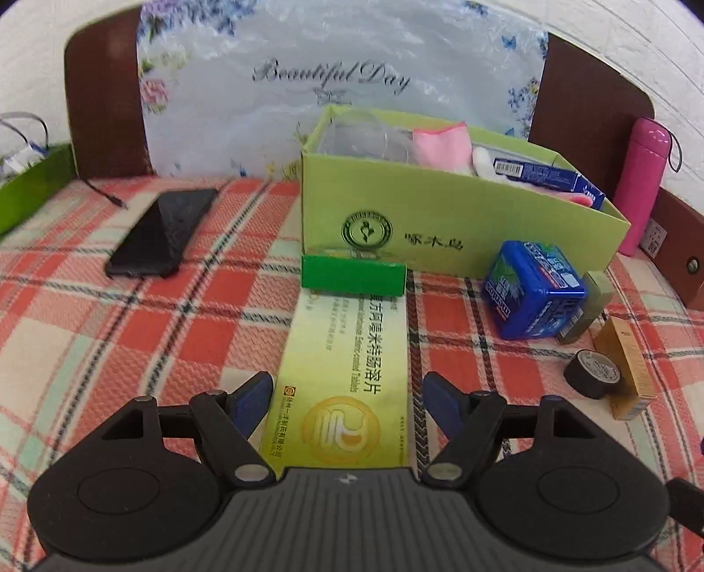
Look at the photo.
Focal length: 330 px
Q: The spot at pixel (x=572, y=297) or the spot at pixel (x=555, y=155), which one's closer?
[A] the spot at pixel (x=555, y=155)
[B] the spot at pixel (x=572, y=297)
A: [B] the spot at pixel (x=572, y=297)
Q: Less than 690 millimetres between the lens and the spot at pixel (x=245, y=92)?
[A] No
[B] Yes
A: [B] Yes
Q: Need depth of the spot at pixel (x=273, y=45) from the camera.
[A] 907 millimetres
[B] 495 millimetres
[C] 270 millimetres
A: [C] 270 millimetres
Q: Distance of the spot at pixel (x=617, y=322) from camera < 82 millimetres?
[A] No
[B] Yes
A: [A] No
Q: What distance separates the spot at pixel (x=309, y=189) from the camera?
[A] 935 millimetres
[B] 209 millimetres
[C] 442 millimetres
[D] 1977 millimetres
A: [B] 209 millimetres
